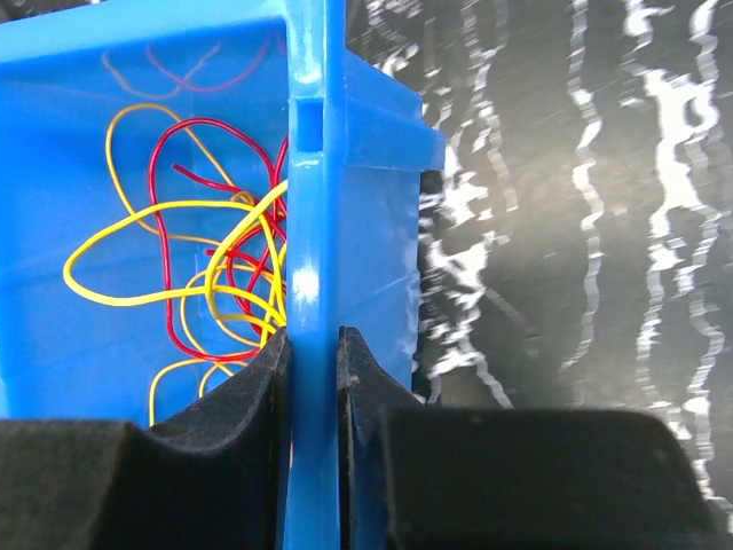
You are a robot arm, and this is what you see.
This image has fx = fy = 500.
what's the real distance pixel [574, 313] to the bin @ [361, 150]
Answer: Approximately 15.7 cm
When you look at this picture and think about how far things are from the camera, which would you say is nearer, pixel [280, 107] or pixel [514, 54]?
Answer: Pixel [280, 107]
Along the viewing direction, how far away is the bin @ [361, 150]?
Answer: Approximately 13.8 cm
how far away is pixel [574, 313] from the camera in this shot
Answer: Approximately 24.5 cm
